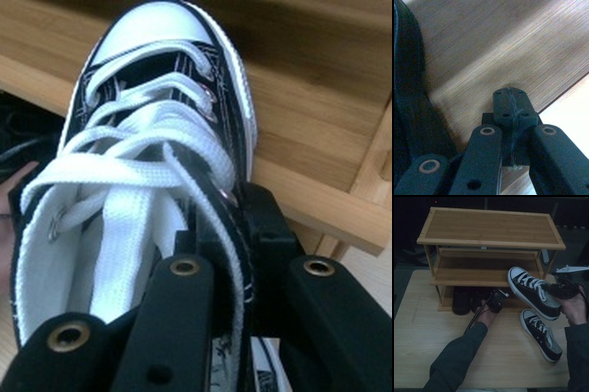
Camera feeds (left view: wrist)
Q: Next: the surface at <306, 131> or the surface at <33, 286>, which is closer to the camera?
A: the surface at <33, 286>
Q: How far off is the surface at <306, 131> from the surface at <107, 306>? A rough figure will do.
A: 14 centimetres
Q: So how far away from us is the surface at <384, 64> in this picture? A rough figure will do.
A: 22 centimetres
Q: closest to cam between the surface at <107, 306> and the surface at <386, 224>?
A: the surface at <107, 306>
Q: How do the surface at <56, 84> and the surface at <230, 303> compare, which is closer to the camera?
A: the surface at <230, 303>
Q: I'd like to know the distance between the surface at <384, 64> and the surface at <33, 286>. A rough figure will do.
A: 23 centimetres
